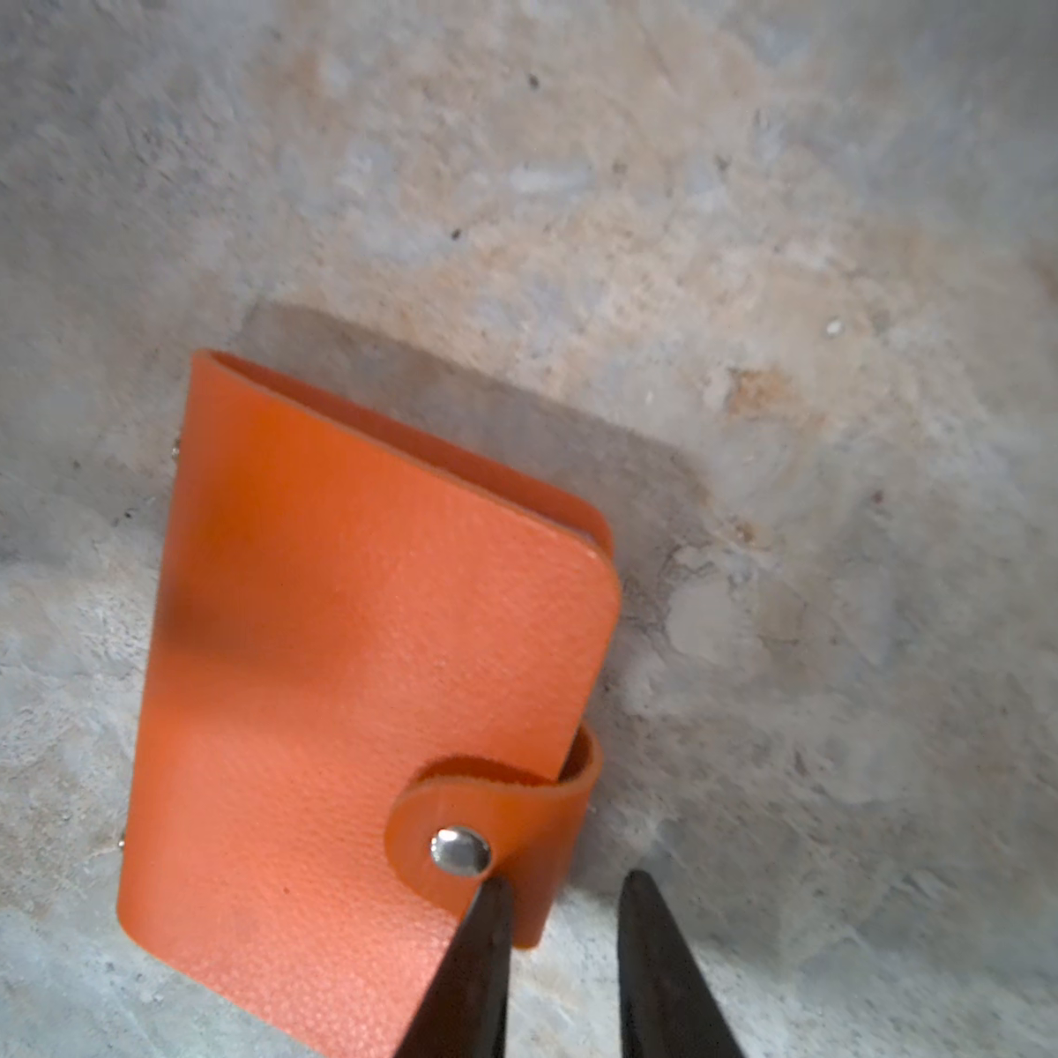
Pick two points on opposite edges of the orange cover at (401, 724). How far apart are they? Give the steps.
Physical size ≈ 7.6 cm
Endpoints: (145, 686), (597, 753)
Size in the image = √((597 - 145)² + (753 - 686)²) = 457 px
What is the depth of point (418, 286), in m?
0.093
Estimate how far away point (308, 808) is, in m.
0.096
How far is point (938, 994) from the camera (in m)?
0.095
